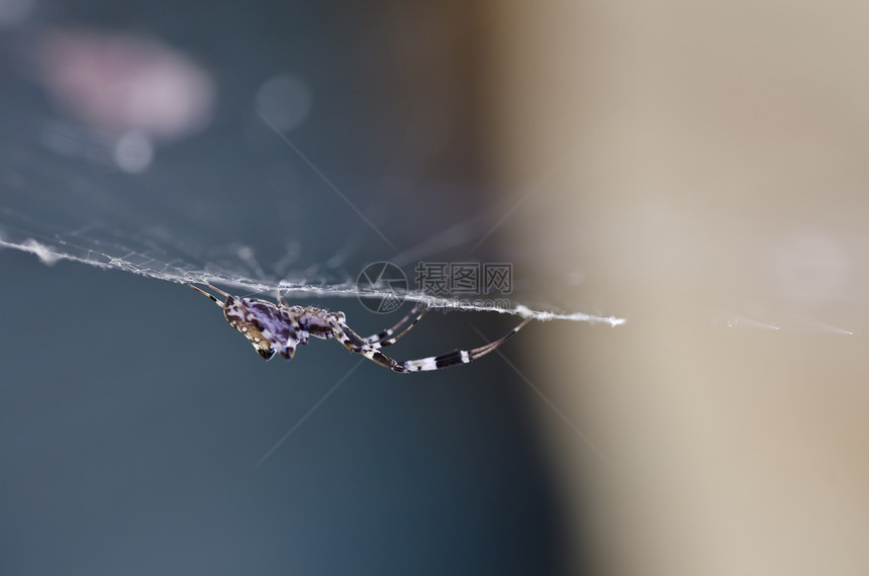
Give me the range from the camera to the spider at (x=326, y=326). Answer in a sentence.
The z-distance from the camera to the spider at (x=326, y=326) is 0.034 m.
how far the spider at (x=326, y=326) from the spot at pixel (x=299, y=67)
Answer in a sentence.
The actual distance between the spider at (x=326, y=326) and the spot at pixel (x=299, y=67) is close to 0.020 m.
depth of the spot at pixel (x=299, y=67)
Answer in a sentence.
In this image, the depth of the spot at pixel (x=299, y=67) is roughly 0.038 m.
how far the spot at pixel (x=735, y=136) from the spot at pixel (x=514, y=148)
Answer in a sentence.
The distance of the spot at pixel (x=735, y=136) from the spot at pixel (x=514, y=148) is about 0.017 m.
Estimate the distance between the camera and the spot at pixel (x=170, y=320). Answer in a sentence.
In camera coordinates, the spot at pixel (x=170, y=320) has a depth of 0.042 m.
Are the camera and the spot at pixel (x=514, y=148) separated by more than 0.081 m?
No.
